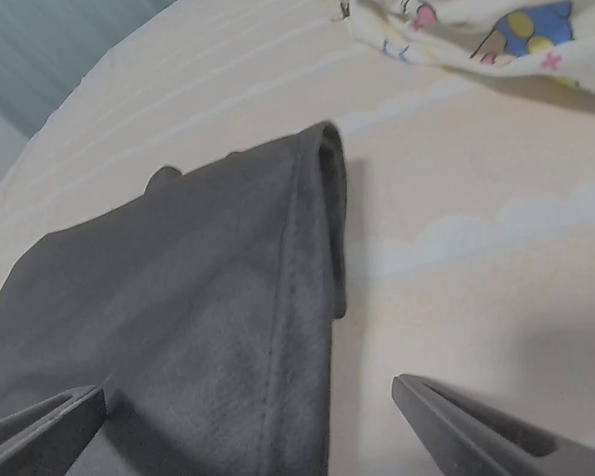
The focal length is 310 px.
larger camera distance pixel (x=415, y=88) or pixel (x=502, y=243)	pixel (x=415, y=88)
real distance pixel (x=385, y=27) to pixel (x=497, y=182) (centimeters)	13.0
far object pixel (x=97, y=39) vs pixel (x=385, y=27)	pixel (x=97, y=39)
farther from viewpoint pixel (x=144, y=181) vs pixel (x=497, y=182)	pixel (x=144, y=181)
